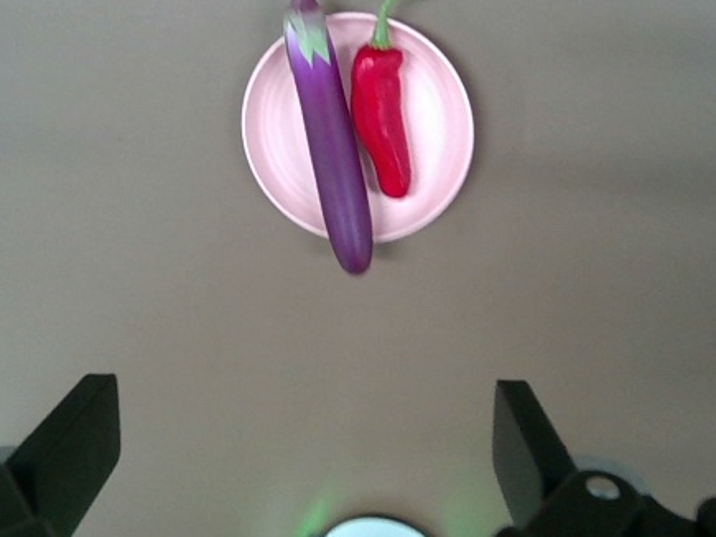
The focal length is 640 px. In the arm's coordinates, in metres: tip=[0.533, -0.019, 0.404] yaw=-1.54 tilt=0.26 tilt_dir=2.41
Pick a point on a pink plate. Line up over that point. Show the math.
Pink plate: at (438, 121)
Where the gripper would land: (420, 121)
Error right in the image ≈ 0.016 m
Error up in the image ≈ 0.002 m
Image right, in the arm's axes = (cos(yaw), sin(yaw)) = (cos(-1.54), sin(-1.54)) = (0.031, -1.000)
Image up, in the arm's axes = (-sin(yaw), cos(yaw)) = (1.000, 0.031)
Move = error right · image right + error up · image up = 0.016 · (0.031, -1.000) + 0.002 · (1.000, 0.031) = (0.002, -0.016) m
Target = tip + move = (0.533, -0.019) + (0.002, -0.016) = (0.535, -0.035) m
Length of the move = √(0.002² + (-0.016)²) = 0.016 m
Lined up before moving (within 0.02 m)? 0.016 < 0.02, so yes
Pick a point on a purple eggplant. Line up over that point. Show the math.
Purple eggplant: at (311, 53)
Where the gripper would land: (420, 121)
Error right in the image ≈ -0.079 m
Error up in the image ≈ 0.062 m
Image right, in the arm's axes = (cos(yaw), sin(yaw)) = (cos(-1.54), sin(-1.54)) = (0.031, -1.000)
Image up, in the arm's axes = (-sin(yaw), cos(yaw)) = (1.000, 0.031)
Move = error right · image right + error up · image up = -0.079 · (0.031, -1.000) + 0.062 · (1.000, 0.031) = (0.060, 0.081) m
Target = tip + move = (0.533, -0.019) + (0.060, 0.081) = (0.593, 0.062) m
Length of the move = √(0.060² + 0.081²) = 0.101 m
Lined up before moving (within 0.02 m)? 0.101 ≥ 0.02, so no
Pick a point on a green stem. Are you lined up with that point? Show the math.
Green stem: at (381, 42)
Where the gripper would land: (420, 121)
Error right in the image ≈ -0.029 m
Error up in the image ≈ 0.070 m
Image right, in the arm's axes = (cos(yaw), sin(yaw)) = (cos(-1.54), sin(-1.54)) = (0.031, -1.000)
Image up, in the arm's axes = (-sin(yaw), cos(yaw)) = (1.000, 0.031)
Move = error right · image right + error up · image up = -0.029 · (0.031, -1.000) + 0.070 · (1.000, 0.031) = (0.069, 0.031) m
Target = tip + move = (0.533, -0.019) + (0.069, 0.031) = (0.602, 0.012) m
Length of the move = √(0.069² + 0.031²) = 0.076 m
Lined up (within 0.02 m)? 0.076 ≥ 0.02, so no
